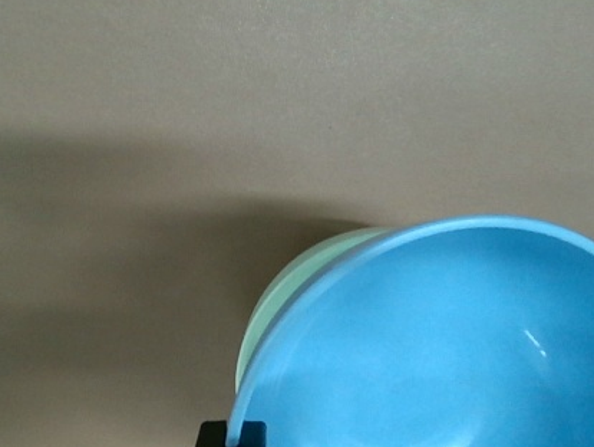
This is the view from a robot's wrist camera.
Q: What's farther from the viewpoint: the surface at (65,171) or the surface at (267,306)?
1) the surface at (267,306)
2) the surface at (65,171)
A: 2
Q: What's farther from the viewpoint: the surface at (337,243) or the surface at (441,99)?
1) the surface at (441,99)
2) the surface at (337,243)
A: 1
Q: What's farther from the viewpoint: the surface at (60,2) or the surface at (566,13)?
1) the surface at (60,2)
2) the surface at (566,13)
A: 2
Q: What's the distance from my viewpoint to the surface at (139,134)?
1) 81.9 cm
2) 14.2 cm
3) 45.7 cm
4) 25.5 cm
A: 4
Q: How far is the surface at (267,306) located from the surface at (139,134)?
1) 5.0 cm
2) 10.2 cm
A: 2
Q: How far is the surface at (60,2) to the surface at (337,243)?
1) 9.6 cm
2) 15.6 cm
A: 2
